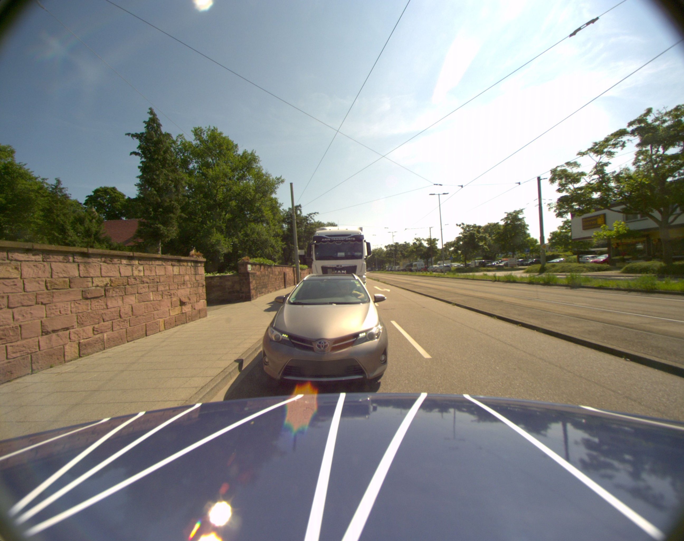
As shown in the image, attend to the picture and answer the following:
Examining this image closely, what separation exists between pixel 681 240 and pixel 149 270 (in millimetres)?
45193

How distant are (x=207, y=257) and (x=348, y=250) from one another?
124 ft

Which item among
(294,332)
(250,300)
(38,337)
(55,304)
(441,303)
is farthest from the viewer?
(250,300)

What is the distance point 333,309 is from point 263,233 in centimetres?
2725

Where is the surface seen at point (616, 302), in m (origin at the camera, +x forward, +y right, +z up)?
(8.33, 9.46, -1.02)

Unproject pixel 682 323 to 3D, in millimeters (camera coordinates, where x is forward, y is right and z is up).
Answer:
(5520, 7789, -1156)

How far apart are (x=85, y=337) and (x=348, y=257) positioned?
27.0ft

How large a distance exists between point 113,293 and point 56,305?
3.18ft

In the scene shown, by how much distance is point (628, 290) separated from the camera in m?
9.46

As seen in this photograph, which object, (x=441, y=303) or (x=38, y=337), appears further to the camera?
(x=441, y=303)

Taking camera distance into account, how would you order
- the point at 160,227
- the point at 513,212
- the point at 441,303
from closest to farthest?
the point at 441,303, the point at 160,227, the point at 513,212

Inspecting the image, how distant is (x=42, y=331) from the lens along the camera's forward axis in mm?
3713

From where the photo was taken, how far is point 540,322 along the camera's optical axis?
6.44 meters

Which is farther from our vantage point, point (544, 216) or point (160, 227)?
point (544, 216)

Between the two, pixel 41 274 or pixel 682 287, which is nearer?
pixel 41 274

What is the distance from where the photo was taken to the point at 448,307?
9.82 m

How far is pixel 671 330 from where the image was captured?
16.8ft

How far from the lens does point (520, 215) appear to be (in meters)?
39.1

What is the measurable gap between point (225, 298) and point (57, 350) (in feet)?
30.1

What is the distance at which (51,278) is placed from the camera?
12.7 ft

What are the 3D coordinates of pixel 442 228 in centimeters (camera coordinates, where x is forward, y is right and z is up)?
(2925, 1208, 539)

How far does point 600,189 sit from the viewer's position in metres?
17.2

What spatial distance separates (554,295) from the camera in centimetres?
1065
